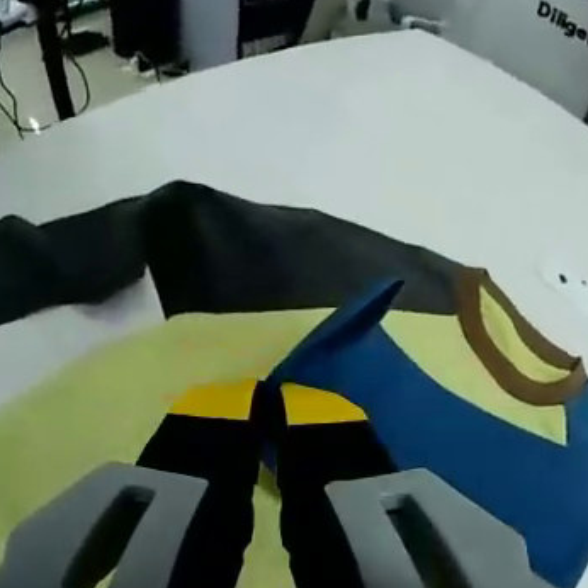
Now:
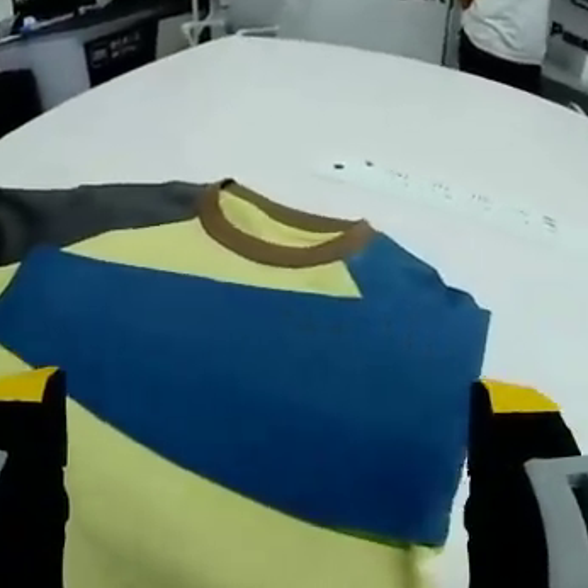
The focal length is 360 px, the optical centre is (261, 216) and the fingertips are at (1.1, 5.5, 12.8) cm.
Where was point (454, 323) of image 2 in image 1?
out of view
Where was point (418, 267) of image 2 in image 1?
out of view
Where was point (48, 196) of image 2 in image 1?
[271, 214]
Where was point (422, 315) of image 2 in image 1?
out of view
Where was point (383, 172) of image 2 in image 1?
out of view
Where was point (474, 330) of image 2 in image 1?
out of view
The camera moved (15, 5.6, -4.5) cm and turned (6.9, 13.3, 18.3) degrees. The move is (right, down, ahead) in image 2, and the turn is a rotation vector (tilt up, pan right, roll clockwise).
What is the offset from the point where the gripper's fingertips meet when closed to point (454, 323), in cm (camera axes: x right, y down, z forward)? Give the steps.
Match in image 1: out of view, so can't triangulate
Estimated depth ≈ 19.2 cm
Right of the camera ≈ 11.9 cm
Down from the camera ≈ 6.6 cm
From the fingertips = (right, down, depth) − fingertips = (11.9, 6.6, 19.2) − (1.1, 5.5, 12.8) = (10.8, 1.1, 6.4) cm
Between the fingers? no
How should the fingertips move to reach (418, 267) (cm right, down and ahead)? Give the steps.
Match in image 1: out of view, so can't triangulate
Estimated depth ≈ 22.9 cm
Right of the camera ≈ 10.8 cm
Down from the camera ≈ 3.5 cm
From the fingertips = (right, down, depth) − fingertips = (10.8, 3.5, 22.9) − (1.1, 5.5, 12.8) = (9.7, -2.0, 10.1) cm
Between the fingers? no
